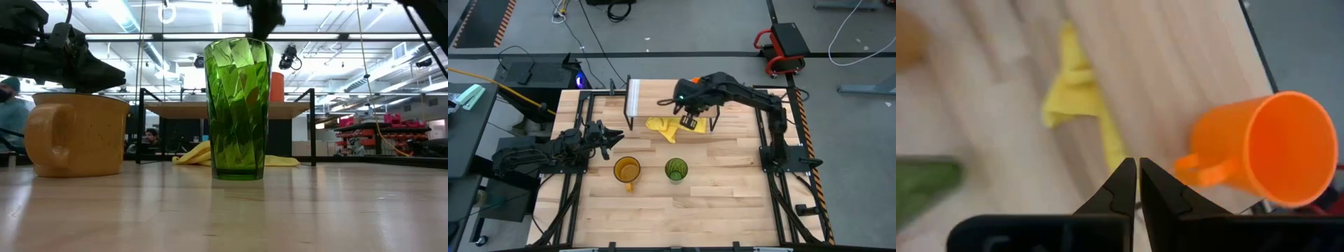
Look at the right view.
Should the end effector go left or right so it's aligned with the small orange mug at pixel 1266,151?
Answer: Pretty sure it's right.
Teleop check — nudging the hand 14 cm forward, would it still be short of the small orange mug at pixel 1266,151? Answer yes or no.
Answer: No
